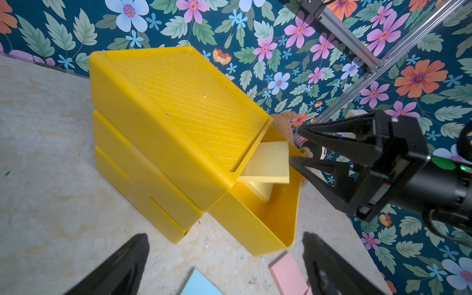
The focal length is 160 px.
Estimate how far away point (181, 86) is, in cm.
22.2
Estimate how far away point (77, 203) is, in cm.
27.6
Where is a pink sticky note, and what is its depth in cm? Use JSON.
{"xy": [286, 272], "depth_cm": 38.5}
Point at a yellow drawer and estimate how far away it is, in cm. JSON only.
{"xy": [110, 170], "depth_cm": 27.8}
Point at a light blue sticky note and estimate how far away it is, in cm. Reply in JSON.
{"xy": [199, 286], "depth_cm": 28.5}
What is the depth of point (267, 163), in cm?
22.6
